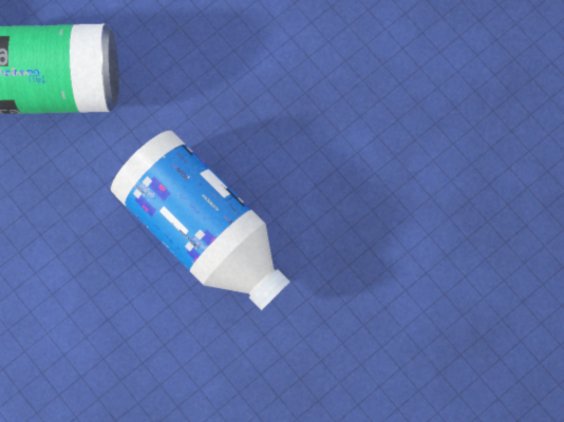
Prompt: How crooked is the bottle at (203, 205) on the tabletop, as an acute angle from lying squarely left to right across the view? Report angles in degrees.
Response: 45°

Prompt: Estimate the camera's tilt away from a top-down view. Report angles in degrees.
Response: 12°

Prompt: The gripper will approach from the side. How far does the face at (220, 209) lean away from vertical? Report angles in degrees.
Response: 67°

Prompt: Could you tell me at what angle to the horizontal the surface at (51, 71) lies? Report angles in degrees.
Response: 24°

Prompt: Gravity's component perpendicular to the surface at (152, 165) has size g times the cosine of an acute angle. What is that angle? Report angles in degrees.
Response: 1°

